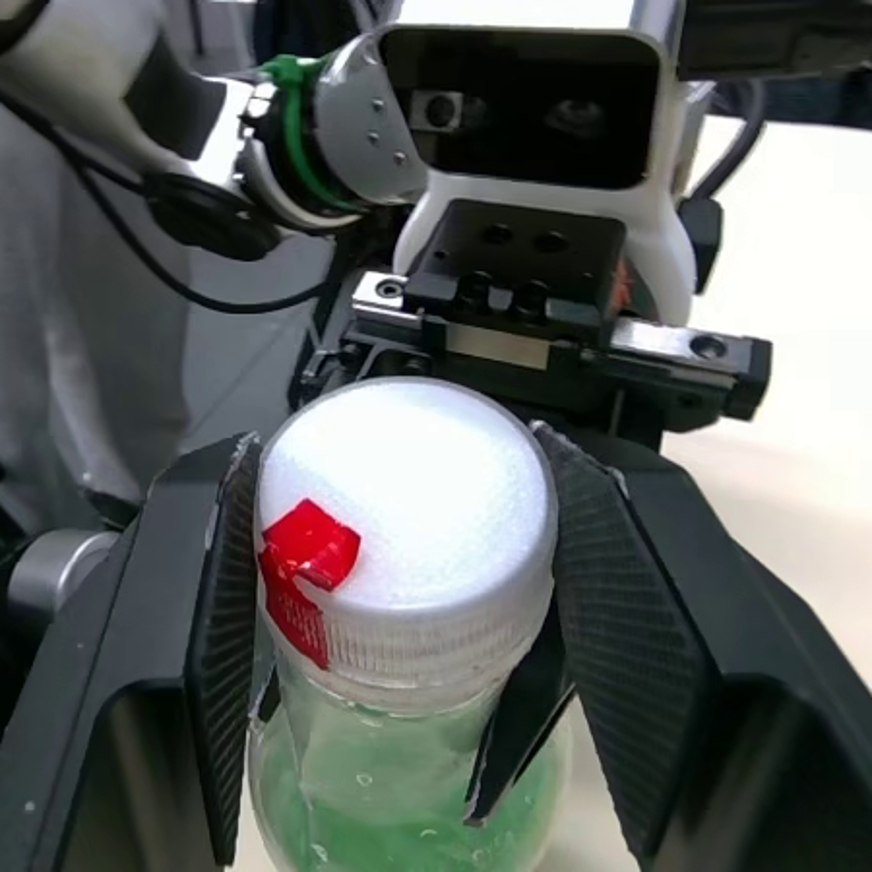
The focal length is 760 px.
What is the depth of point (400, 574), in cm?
8.3
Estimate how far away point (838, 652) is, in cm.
6.1
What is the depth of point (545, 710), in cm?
11.5
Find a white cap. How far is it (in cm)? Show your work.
Pixel: (417, 464)
Edges: (405, 378), (405, 708)
Span in pixels = 708 - 378 = 330 px
Real span ≈ 4.4 cm
Depth = focal length · real span / span in pixels = 760 · 4.4 / 330 = 10.1 cm
